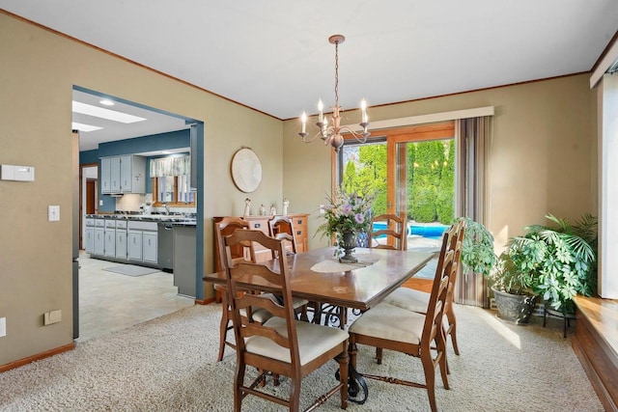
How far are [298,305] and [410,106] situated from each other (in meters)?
3.09

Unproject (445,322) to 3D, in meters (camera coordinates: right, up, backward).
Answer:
(0.93, -0.79, -2.33)

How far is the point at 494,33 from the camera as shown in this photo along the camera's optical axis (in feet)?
8.85

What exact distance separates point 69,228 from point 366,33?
285 centimetres

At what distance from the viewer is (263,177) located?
500 centimetres

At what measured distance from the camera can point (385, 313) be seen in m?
2.16

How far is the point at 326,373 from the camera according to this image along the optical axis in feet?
7.70

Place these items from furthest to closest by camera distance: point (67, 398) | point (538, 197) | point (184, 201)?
1. point (184, 201)
2. point (538, 197)
3. point (67, 398)

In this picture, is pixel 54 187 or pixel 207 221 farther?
pixel 207 221

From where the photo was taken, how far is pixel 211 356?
262cm

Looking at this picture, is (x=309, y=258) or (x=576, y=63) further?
(x=576, y=63)

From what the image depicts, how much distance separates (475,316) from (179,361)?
2884 mm

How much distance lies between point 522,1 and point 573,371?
2.56 meters

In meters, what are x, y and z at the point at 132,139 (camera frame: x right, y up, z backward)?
(-3.63, 1.37, -7.06)

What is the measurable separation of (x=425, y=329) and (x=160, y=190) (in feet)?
22.1

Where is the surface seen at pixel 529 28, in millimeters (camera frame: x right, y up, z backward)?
(1690, 1361, -2623)

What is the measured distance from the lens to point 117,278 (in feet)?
17.7

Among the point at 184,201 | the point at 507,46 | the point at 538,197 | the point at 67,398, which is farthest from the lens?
the point at 184,201

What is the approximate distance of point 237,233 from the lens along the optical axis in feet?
5.56

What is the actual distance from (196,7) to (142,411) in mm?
2562

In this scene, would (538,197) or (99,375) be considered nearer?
(99,375)

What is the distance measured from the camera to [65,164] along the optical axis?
2.75 meters

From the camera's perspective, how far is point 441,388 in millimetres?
2182
